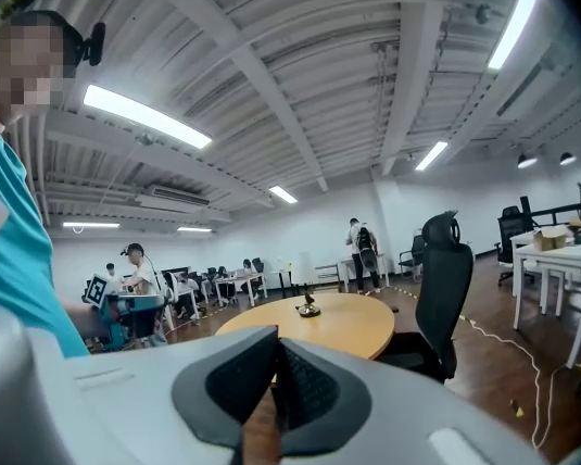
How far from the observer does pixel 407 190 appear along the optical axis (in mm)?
3725

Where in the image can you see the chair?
[443,292]

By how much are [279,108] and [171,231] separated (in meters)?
4.217

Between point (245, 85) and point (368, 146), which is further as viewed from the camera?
point (368, 146)

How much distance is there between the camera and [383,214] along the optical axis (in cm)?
382.0

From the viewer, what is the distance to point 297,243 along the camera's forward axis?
435.8 cm

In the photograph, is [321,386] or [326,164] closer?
[321,386]

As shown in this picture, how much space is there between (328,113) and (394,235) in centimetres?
303.9

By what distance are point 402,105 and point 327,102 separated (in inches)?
45.49

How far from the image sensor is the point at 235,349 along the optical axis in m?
0.071

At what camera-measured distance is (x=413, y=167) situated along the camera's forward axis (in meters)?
3.712

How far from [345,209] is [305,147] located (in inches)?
79.06

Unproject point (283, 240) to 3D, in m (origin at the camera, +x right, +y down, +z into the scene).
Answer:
(-0.175, 0.216, 4.452)

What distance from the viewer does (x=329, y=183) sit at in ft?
14.241

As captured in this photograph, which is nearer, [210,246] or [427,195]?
[427,195]

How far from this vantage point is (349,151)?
332.4cm

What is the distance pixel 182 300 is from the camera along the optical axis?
280.8 cm

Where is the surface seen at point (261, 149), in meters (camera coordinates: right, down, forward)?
(-0.498, -1.458, 2.717)
